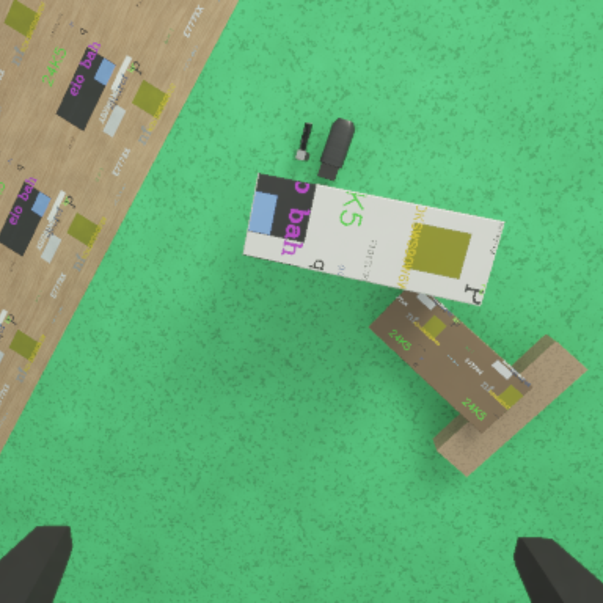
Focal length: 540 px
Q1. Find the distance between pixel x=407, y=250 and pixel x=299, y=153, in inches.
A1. Approx. 6 in

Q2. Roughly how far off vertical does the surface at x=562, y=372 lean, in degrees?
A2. Approx. 90°

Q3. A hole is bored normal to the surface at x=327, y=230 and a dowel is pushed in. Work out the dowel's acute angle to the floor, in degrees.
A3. Approx. 90°

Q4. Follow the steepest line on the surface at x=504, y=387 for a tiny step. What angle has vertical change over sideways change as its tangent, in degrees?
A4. Approx. 11°

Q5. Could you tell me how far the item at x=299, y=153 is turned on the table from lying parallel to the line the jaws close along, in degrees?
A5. Approx. 78°

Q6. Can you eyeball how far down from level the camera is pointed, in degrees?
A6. Approx. 78°

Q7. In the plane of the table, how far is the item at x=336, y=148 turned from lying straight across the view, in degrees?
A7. Approx. 71°

